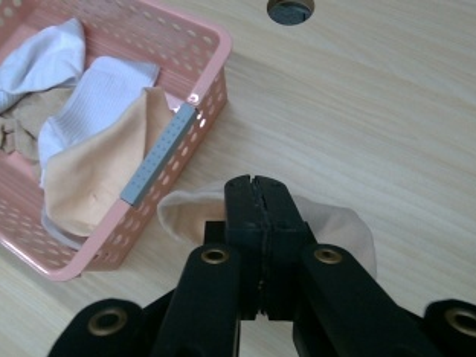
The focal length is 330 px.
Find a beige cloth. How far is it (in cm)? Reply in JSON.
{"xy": [90, 171], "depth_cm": 27.8}
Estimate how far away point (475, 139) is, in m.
0.28
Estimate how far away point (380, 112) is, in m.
0.30
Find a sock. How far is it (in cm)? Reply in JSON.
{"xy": [115, 80], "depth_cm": 32.7}
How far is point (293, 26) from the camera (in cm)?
33.9
